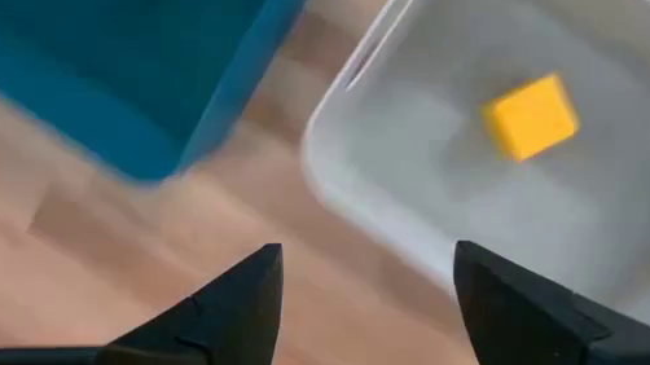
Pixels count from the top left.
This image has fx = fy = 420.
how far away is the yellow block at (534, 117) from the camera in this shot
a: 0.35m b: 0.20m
b: 0.20m

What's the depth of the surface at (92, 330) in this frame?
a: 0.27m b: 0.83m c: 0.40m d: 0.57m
a: 0.27m

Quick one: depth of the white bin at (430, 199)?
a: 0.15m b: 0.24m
b: 0.24m

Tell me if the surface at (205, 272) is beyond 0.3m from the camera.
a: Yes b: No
b: No

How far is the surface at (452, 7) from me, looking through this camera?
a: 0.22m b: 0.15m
a: 0.22m

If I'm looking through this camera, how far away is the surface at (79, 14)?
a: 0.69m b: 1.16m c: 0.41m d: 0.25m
d: 0.25m

